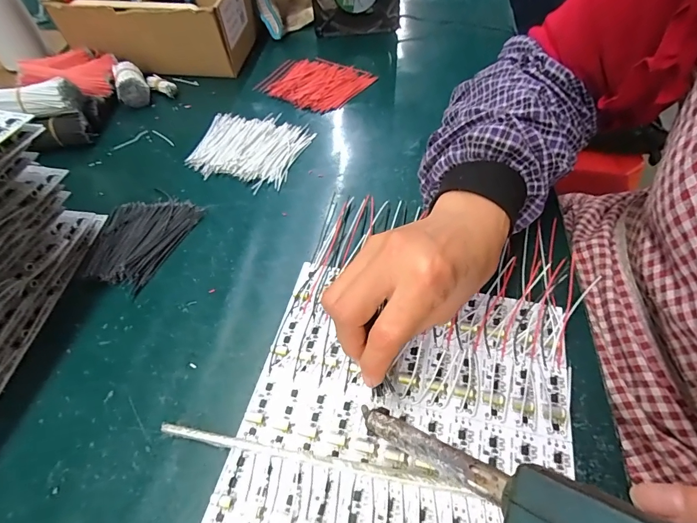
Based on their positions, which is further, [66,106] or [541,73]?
[66,106]

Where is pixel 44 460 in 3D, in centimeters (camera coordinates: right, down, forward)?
(-18.8, 12.3, 23.5)

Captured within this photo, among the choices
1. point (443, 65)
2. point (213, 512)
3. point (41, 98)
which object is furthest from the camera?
point (443, 65)

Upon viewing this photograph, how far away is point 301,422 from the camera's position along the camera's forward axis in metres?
0.24

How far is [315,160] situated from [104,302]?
0.750 ft

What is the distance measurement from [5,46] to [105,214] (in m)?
0.39

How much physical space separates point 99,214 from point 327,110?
26.2cm

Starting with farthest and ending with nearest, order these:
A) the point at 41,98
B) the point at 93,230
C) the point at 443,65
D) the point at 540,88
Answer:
the point at 443,65 → the point at 41,98 → the point at 93,230 → the point at 540,88

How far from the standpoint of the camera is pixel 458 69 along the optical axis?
504mm

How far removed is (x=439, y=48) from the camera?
1.705 feet

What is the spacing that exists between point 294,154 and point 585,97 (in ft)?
0.87

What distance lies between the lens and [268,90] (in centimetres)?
47.0

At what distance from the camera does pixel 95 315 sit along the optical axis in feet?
0.97

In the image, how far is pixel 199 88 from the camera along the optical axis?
494 millimetres

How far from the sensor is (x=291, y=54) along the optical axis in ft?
1.78

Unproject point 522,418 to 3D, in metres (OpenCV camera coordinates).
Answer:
(0.107, 0.096, 0.234)

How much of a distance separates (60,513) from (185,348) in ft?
0.36

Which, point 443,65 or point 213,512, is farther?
point 443,65

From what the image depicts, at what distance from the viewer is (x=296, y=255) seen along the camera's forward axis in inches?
12.62

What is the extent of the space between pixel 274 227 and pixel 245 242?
0.03 meters

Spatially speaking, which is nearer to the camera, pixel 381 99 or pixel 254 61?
pixel 381 99

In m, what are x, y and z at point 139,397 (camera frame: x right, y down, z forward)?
(-0.141, 0.092, 0.257)

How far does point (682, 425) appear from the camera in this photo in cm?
26.7
